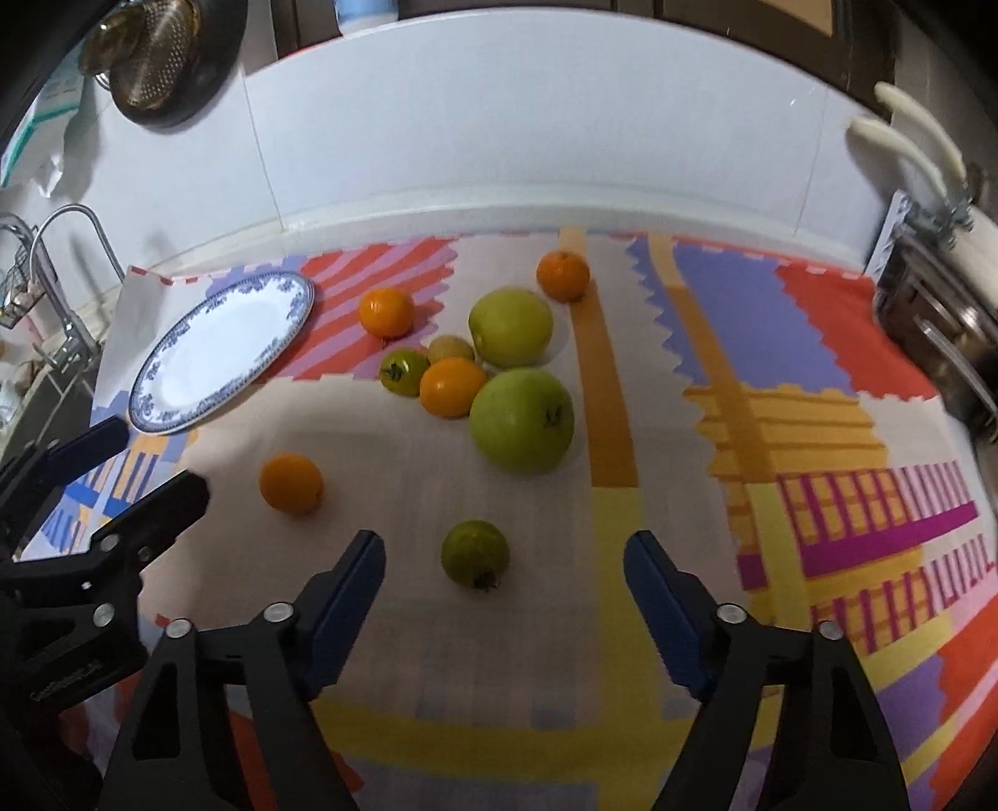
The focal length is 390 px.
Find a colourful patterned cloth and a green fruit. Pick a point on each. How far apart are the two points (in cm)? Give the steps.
Colourful patterned cloth: at (750, 418), depth ≈ 20.5 cm
Green fruit: at (521, 412), depth ≈ 16.2 cm
Gap across the image ≈ 14.6 cm
Depth gap = 20.5 - 16.2 = 4.3 cm
Straight-line distance = √(gap across the image² + depth gap²) = √(14.6² + 4.3²) = 15.2 cm
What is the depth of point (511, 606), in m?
0.150
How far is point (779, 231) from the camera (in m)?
0.300
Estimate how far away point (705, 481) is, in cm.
18.1
